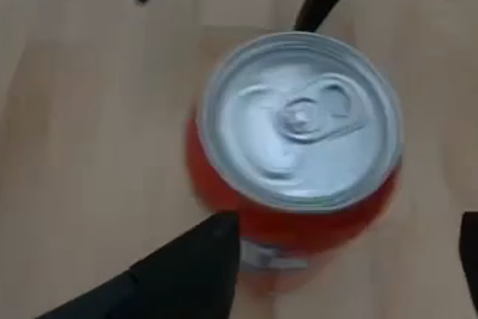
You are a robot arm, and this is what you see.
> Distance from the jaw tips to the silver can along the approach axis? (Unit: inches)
For the fingertips to be even with the silver can, the arm must advance 1.3 inches.
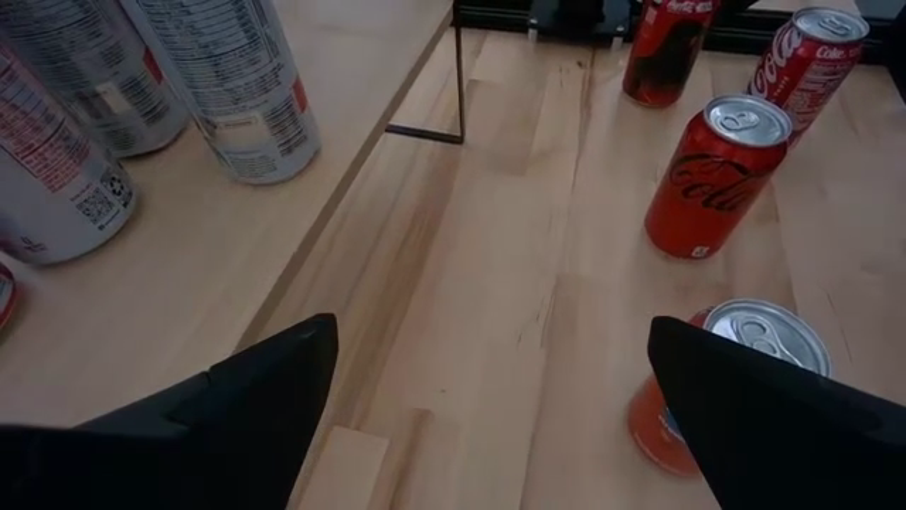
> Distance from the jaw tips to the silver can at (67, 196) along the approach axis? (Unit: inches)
For the fingertips to be even with the silver can at (67, 196), the arm must advance 4.1 inches.
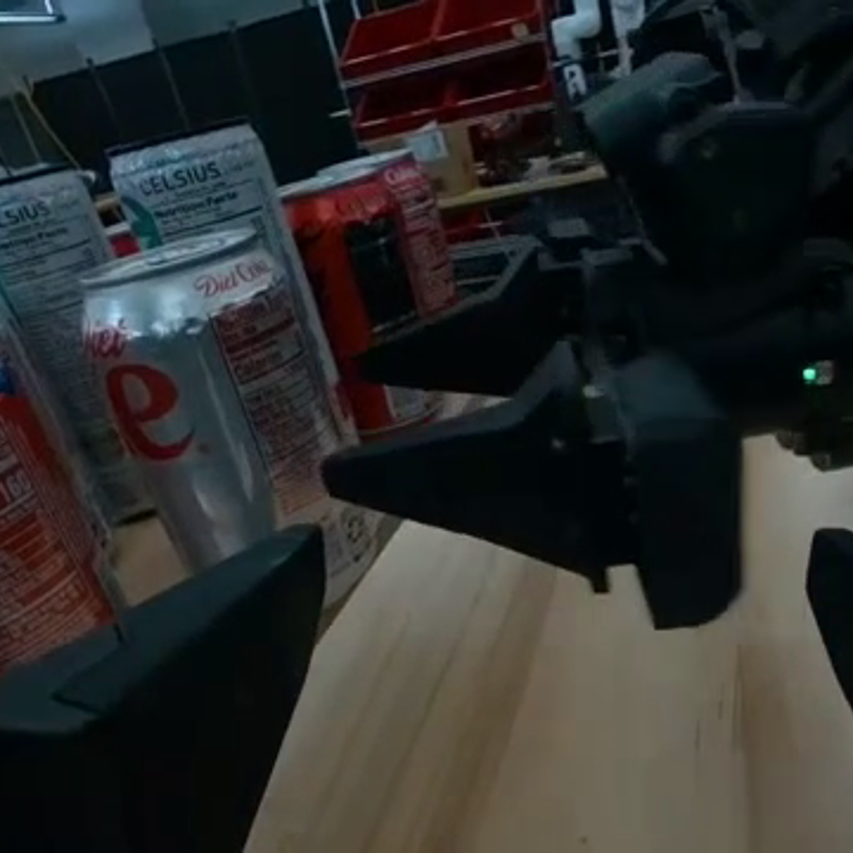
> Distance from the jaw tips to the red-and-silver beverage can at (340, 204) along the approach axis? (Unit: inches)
For the fingertips to be even with the red-and-silver beverage can at (340, 204), the arm must advance 10.1 inches.
